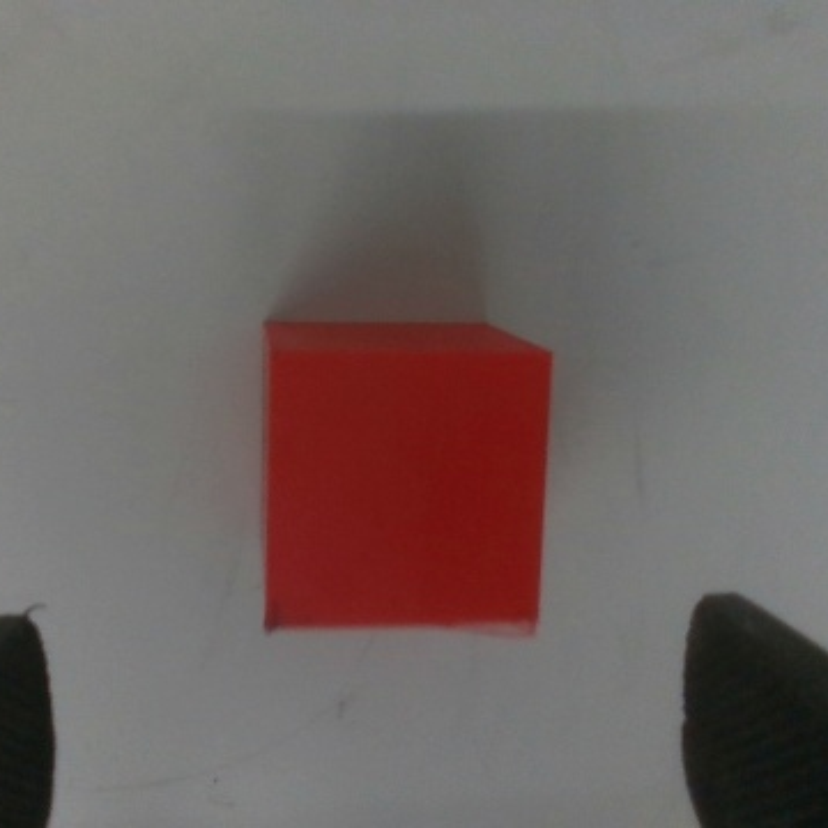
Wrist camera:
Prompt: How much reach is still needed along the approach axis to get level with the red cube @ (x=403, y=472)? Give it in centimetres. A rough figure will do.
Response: 6 centimetres along the approach axis.

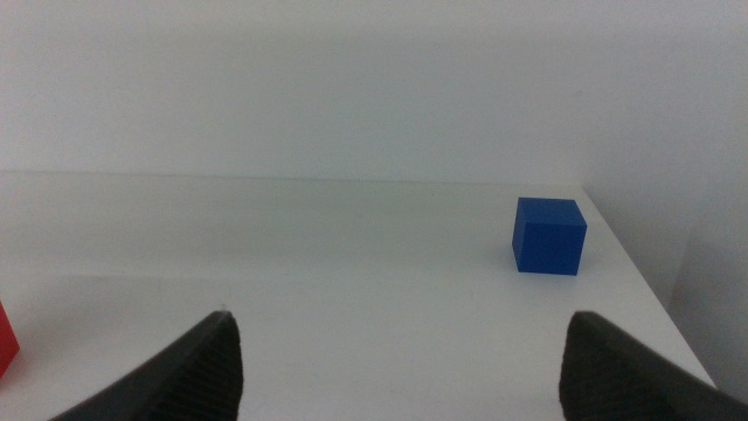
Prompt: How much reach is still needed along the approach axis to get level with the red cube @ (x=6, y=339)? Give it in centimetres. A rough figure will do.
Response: 20 centimetres along the approach axis.

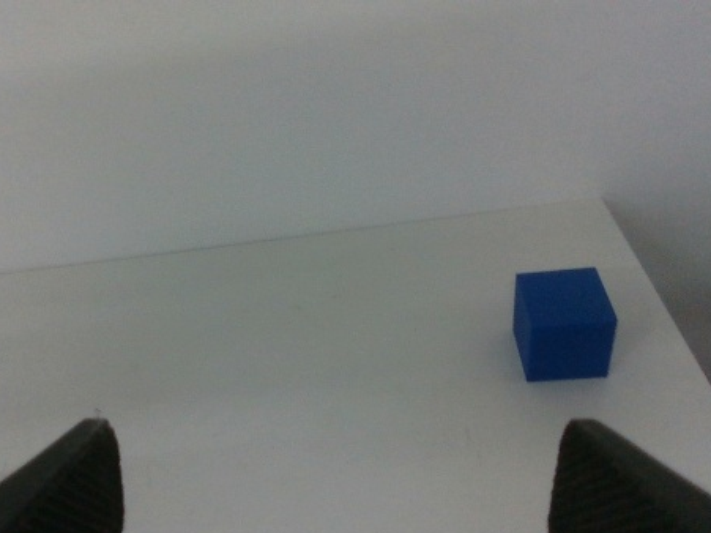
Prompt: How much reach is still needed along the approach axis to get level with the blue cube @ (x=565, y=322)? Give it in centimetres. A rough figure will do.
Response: 30 centimetres along the approach axis.

